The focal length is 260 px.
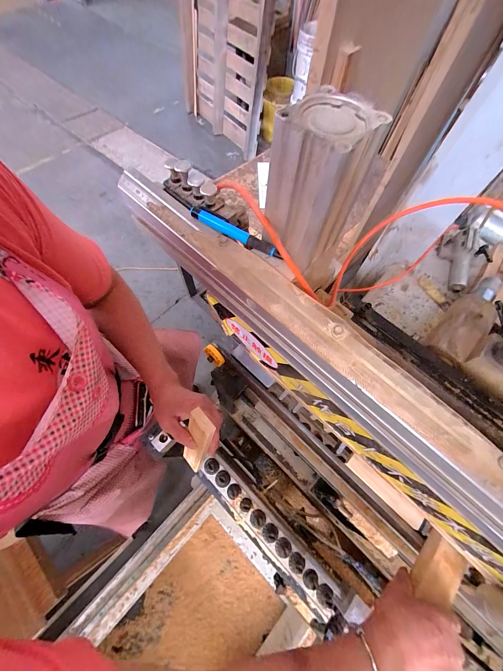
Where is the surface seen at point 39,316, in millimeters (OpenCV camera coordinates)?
(-194, -17, 234)

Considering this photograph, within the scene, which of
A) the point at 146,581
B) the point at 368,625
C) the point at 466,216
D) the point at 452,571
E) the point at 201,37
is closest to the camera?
the point at 368,625

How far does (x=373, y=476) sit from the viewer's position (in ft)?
1.321

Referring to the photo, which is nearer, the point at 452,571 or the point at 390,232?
the point at 452,571

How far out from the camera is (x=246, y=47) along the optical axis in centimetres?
142.8

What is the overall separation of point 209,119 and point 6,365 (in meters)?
2.342

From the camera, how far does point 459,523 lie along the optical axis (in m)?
0.275

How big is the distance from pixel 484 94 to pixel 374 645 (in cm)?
83.7

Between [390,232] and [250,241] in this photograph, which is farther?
[390,232]

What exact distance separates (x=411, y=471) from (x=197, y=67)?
6.921ft

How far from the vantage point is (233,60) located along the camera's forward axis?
1.348 meters

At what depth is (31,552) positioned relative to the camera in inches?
22.56

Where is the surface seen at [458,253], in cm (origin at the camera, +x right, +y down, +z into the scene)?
(54.8, -21.8, 68.0)

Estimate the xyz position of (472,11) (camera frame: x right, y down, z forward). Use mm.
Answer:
(416, -611, 484)

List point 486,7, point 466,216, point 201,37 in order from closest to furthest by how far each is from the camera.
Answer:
point 486,7 → point 466,216 → point 201,37

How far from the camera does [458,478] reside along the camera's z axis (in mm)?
225

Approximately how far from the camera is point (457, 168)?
54.5 cm

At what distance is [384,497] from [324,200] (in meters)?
0.438

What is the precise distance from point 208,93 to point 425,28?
5.773 feet

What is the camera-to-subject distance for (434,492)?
271 millimetres

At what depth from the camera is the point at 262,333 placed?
32.2cm

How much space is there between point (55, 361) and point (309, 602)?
58.0 cm

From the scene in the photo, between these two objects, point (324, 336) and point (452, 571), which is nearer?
point (324, 336)
